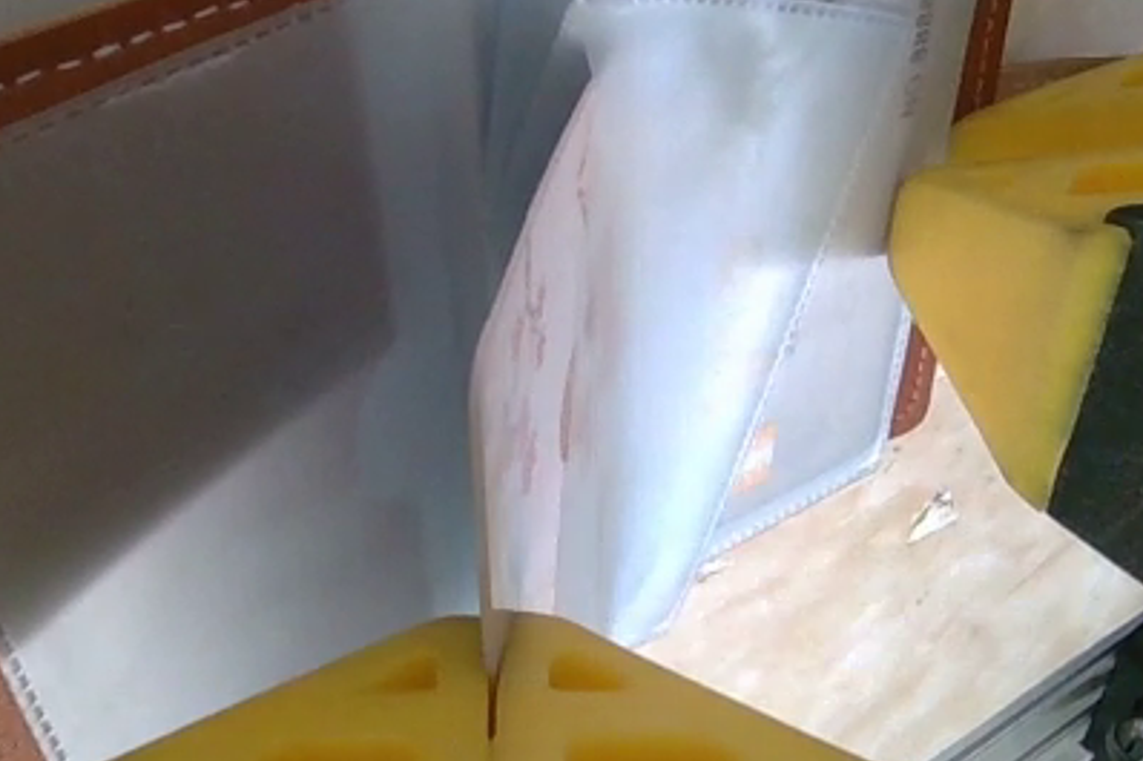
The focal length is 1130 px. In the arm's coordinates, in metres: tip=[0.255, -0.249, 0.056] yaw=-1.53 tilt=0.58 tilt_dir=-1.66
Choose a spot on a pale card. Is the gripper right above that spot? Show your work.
Pale card: pixel (575, 371)
Going straight down, the gripper lands at: (291, 425)
Gap right in the picture ≈ 0.029 m
Gap up in the picture ≈ 0.004 m
Picture right, in the arm's axes = (cos(yaw), sin(yaw)) = (cos(-1.53), sin(-1.53)) = (0.041, -0.999)
Picture up, in the arm's axes = (-sin(yaw), cos(yaw)) = (0.999, 0.041)
Move = gap right × picture right + gap up × picture up = 0.029 × (0.041, -0.999) + 0.004 × (0.999, 0.041) = (0.005, -0.029) m
New position = tip + move = (0.255, -0.249) + (0.005, -0.029) = (0.260, -0.278) m
Distance to move = √(0.005² + (-0.029)²) = 0.029 m
Lined up (within 0.02 m)? 0.029 ≥ 0.02, so no
